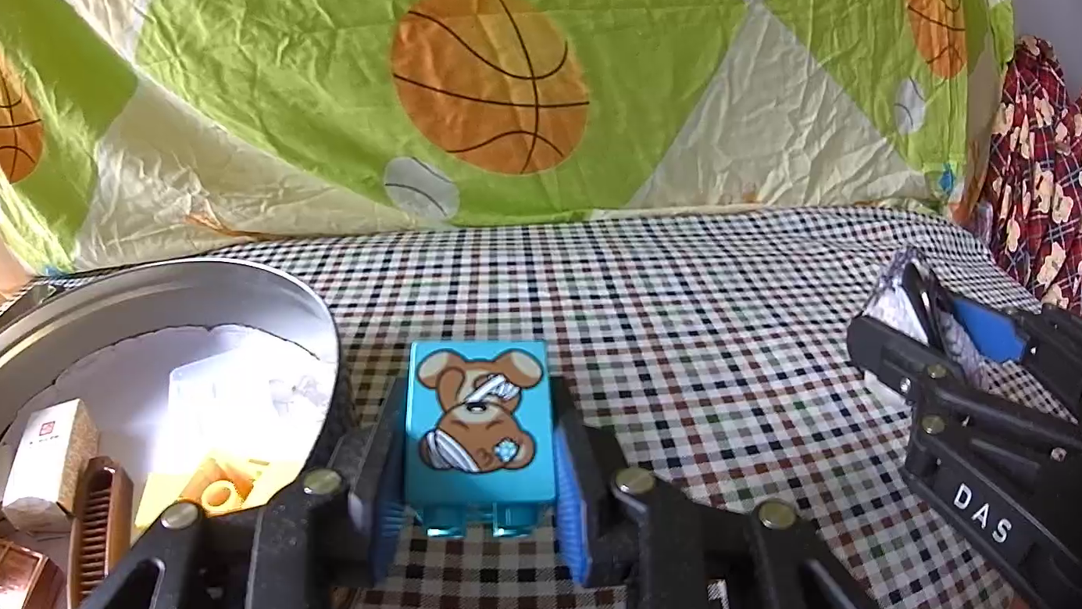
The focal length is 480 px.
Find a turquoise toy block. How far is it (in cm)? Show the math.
Position in the image: (480, 398)
Opposite edges: (406, 439), (551, 439)
Apparent size = 551 - 406 = 145 px
True size ≈ 3.0 cm
Depth = focal length * true size / apparent size = 480 * 3.0 / 145 = 9.9 cm
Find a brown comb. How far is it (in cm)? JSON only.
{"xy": [102, 500], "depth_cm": 14.4}
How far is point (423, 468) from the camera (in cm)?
9.1
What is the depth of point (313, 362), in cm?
24.3
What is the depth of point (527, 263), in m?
0.36
